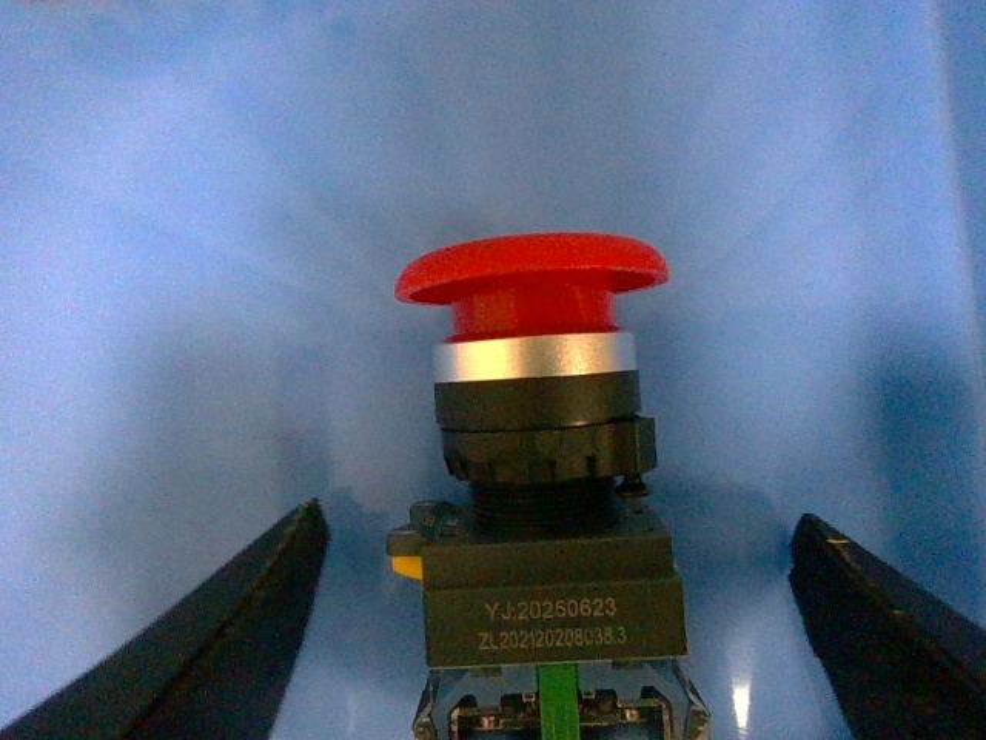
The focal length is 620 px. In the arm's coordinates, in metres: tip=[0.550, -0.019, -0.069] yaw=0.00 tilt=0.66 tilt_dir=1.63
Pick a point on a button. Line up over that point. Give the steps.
Button: pixel (535, 470)
Going straight down, the gripper lands at: (546, 508)
Error right in the picture ≈ -0.003 m
Error up in the picture ≈ 0.006 m
Picture right, in the arm's axes = (cos(yaw), sin(yaw)) = (cos(0.00), sin(0.00)) = (1.000, 0.000)
Picture up, in the arm's axes = (-sin(yaw), cos(yaw)) = (0.000, 1.000)
Move = error right × picture right + error up × picture up = -0.003 × (1.000, 0.000) + 0.006 × (0.000, 1.000) = (-0.003, 0.006) m
Goal = tip + move = (0.550, -0.019) + (-0.003, 0.006) = (0.547, -0.013) m
Distance to move = √((-0.003)² + 0.006²) = 0.007 m
Already lined up (within 0.02 m)? 0.007 < 0.02, so yes
